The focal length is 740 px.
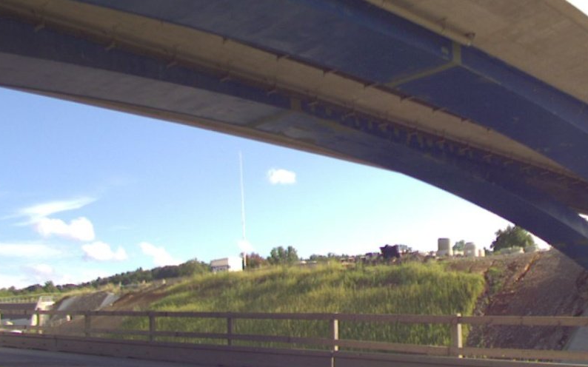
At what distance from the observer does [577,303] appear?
44.6 meters

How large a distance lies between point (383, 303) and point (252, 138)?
33192 mm

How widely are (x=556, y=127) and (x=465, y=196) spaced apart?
7.74m

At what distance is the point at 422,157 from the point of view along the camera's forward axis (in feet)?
80.7

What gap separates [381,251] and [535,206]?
36.9 meters

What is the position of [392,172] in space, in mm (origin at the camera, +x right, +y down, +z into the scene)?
(4125, -410, 30522)

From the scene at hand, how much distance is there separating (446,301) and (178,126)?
33.5 meters

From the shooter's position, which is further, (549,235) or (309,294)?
(309,294)

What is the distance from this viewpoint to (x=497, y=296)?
5017 cm

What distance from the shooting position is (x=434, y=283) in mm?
55202

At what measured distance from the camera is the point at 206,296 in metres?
78.2

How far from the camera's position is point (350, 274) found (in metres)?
64.8

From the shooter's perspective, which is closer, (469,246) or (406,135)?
(406,135)

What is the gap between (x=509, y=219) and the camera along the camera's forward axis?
31250 mm

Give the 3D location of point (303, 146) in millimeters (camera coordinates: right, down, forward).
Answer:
(386, -1241, 26234)

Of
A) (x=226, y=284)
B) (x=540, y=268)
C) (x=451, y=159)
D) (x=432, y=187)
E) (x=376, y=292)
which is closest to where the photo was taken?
(x=451, y=159)

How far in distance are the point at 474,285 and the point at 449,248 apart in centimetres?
1355

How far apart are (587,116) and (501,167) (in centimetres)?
643

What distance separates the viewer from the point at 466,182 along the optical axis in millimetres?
27168

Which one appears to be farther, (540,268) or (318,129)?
(540,268)

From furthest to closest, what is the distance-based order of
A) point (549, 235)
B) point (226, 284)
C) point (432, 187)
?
point (226, 284) → point (549, 235) → point (432, 187)

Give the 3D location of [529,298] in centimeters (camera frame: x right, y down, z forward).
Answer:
(1577, 739, 4768)

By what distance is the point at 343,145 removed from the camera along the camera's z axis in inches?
920
